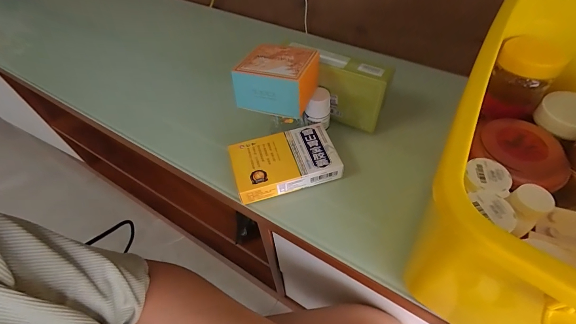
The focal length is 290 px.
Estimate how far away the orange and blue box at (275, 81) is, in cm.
36.7
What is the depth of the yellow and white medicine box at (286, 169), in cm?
38.7
